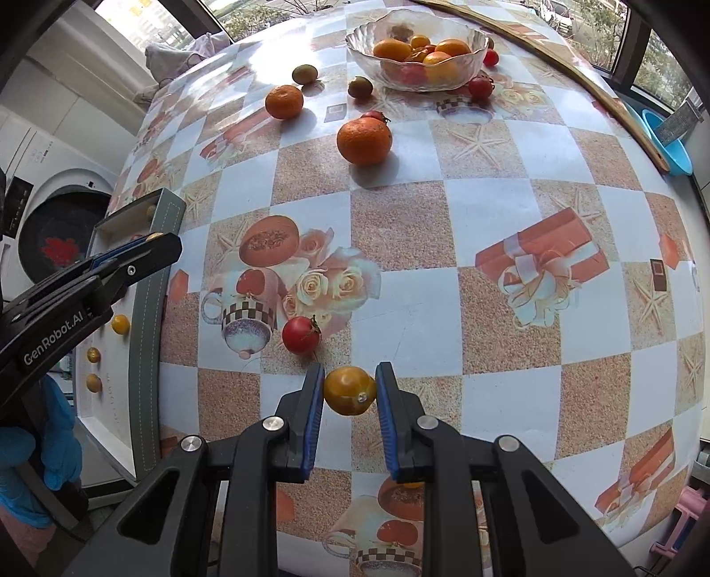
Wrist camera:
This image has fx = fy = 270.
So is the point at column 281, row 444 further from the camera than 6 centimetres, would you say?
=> Yes.
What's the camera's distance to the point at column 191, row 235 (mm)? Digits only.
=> 224
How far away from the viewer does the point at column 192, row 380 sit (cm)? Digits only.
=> 19.6
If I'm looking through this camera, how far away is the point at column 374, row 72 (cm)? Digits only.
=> 16.5
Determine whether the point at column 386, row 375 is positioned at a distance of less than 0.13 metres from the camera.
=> Yes.
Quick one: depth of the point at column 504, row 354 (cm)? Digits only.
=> 13.7
